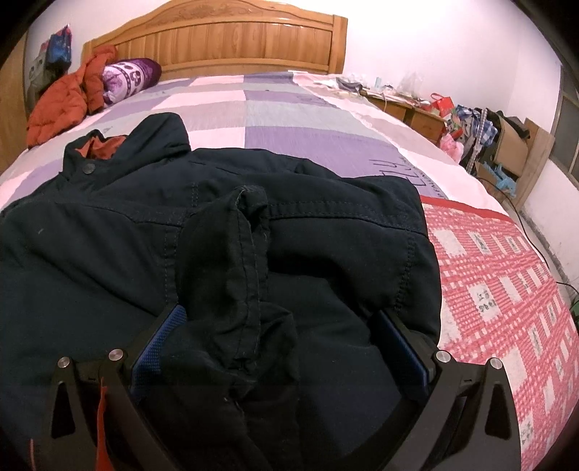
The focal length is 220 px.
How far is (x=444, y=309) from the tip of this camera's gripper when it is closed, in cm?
12.6

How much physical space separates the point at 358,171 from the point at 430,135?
1801 mm

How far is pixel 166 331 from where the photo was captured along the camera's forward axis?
8.1 centimetres

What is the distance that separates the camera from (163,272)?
12.0 centimetres

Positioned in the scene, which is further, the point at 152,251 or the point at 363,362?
the point at 152,251

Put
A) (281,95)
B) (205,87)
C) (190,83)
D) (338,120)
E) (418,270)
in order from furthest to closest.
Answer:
(190,83) → (205,87) → (281,95) → (338,120) → (418,270)

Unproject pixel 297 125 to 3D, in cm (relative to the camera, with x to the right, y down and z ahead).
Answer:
(2.7, -24.1, 40.4)

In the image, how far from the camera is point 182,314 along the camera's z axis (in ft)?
0.32

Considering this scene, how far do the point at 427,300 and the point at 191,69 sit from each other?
172.4 centimetres

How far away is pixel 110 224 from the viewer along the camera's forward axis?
0.389 feet

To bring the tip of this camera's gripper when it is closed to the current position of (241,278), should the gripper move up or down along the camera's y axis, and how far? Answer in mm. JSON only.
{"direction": "up", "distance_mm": 22}

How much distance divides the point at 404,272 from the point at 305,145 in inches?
11.06

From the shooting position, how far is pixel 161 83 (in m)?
1.05

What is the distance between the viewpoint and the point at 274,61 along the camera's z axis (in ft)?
3.72

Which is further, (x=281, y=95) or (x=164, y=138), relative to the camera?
(x=281, y=95)

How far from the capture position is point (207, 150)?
0.705ft

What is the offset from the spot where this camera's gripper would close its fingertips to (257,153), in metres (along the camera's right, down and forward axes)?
(-0.028, -0.127, 0.078)

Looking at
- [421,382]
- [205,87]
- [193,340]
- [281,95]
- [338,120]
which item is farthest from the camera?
[205,87]

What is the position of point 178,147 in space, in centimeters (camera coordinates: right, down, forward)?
(-12.0, -11.1, 21.5)

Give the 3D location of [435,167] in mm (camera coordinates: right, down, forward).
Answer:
(335, -170, 386)

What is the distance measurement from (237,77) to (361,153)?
48.79 inches

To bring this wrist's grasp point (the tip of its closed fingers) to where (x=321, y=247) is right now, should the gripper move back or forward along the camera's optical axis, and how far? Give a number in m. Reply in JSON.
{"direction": "back", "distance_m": 0.022}

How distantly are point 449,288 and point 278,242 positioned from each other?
15.8 cm

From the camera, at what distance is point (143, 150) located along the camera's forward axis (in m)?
0.19

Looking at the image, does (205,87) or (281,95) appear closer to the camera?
(281,95)

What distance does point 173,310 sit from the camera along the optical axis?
0.305 ft

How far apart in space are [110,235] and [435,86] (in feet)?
7.89
